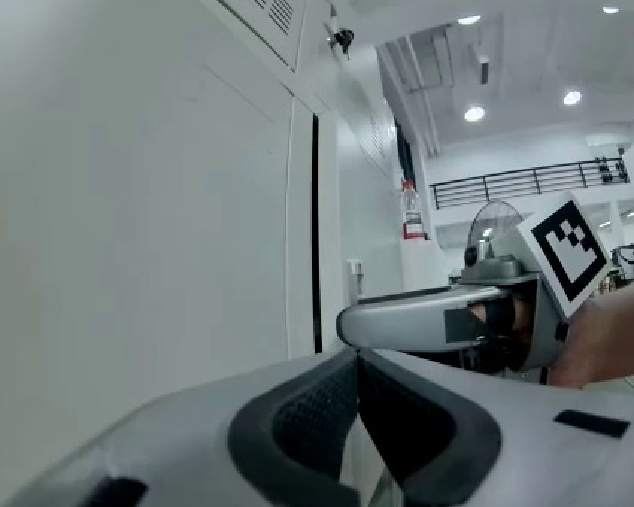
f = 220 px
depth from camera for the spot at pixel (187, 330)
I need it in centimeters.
It's about 9.4 cm away.
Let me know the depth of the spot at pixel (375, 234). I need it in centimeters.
I'd say 29.8 cm.
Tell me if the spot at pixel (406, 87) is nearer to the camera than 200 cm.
no
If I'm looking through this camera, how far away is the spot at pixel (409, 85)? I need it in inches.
The depth is 137.7 in.
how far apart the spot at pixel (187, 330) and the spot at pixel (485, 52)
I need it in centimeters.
I'd say 531.5 cm.
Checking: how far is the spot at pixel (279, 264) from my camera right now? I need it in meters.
Approximately 0.149 m.
